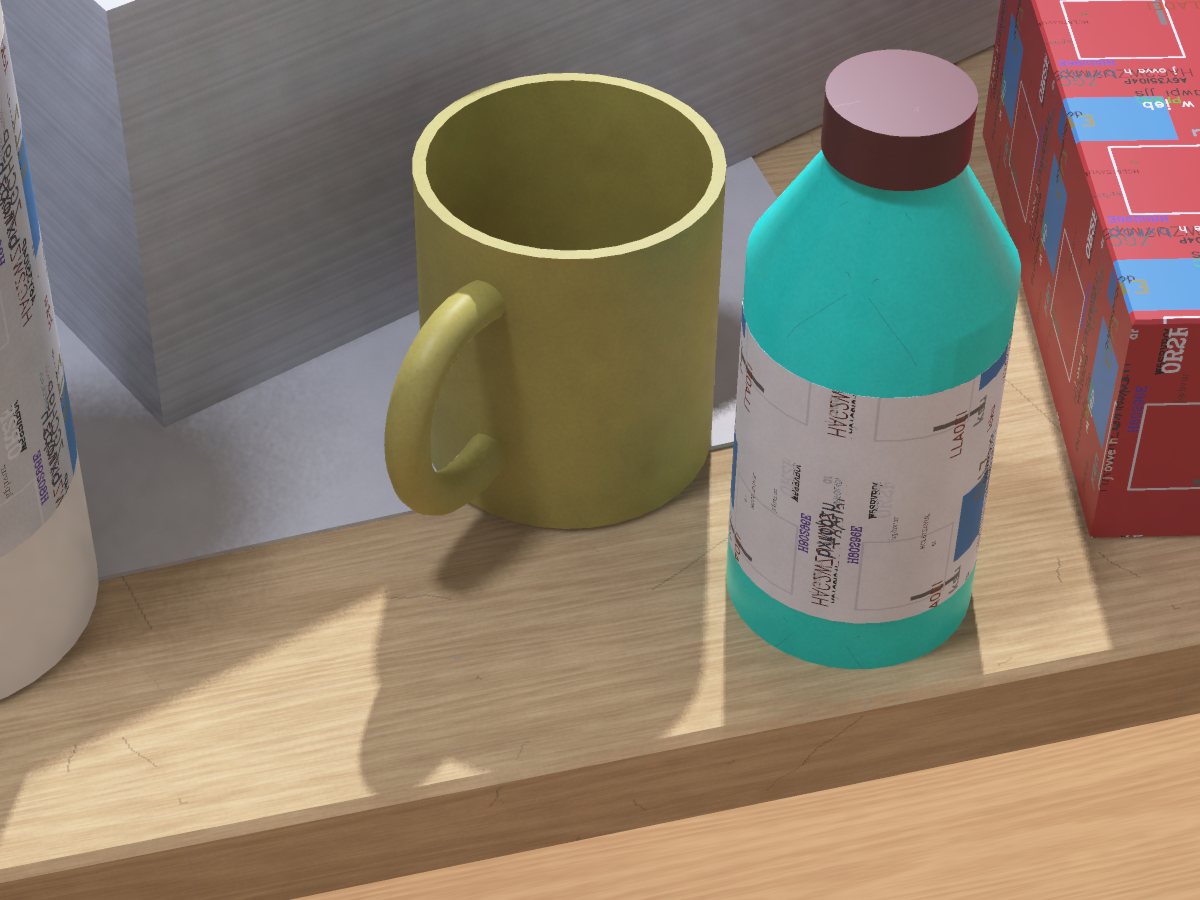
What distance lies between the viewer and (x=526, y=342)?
22.30 inches

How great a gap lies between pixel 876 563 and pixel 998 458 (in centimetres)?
8.7

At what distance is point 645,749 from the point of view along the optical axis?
556mm

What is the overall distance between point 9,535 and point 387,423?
0.272 feet

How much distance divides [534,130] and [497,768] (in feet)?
0.509

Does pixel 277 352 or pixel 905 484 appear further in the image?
pixel 277 352

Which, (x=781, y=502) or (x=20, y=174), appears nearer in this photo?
(x=20, y=174)

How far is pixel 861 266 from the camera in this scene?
50.7 centimetres

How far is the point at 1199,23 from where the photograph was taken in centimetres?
64.7

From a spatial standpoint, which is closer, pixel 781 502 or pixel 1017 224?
pixel 781 502

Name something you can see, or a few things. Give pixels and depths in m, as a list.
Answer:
- bottle (871, 375): 0.515 m

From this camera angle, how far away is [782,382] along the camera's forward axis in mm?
528

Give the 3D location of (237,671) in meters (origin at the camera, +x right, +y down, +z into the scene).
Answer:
(-0.081, 0.049, 0.570)

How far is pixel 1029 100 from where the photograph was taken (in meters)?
0.660

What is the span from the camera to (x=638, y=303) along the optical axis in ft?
1.843

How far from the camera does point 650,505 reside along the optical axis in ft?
1.991

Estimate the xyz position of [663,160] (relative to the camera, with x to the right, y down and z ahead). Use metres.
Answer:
(0.015, -0.068, 0.604)

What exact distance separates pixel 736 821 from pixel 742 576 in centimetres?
89.4
